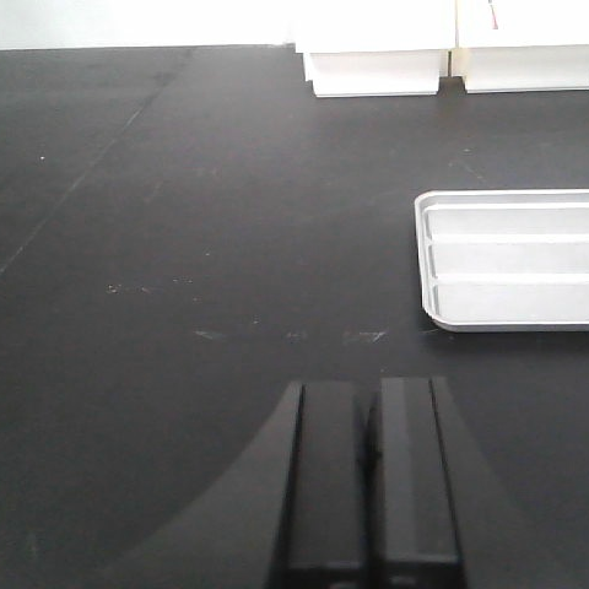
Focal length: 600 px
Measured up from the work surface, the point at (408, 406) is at 5.9 in.
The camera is 9.1 in above the work surface.
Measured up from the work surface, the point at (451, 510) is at 6.2 in.
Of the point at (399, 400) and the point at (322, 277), the point at (322, 277) is lower.
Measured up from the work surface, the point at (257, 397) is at 0.0 in.
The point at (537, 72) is 0.9 in above the work surface.
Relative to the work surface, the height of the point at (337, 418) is 5.9 in.
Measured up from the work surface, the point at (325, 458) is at 6.0 in.
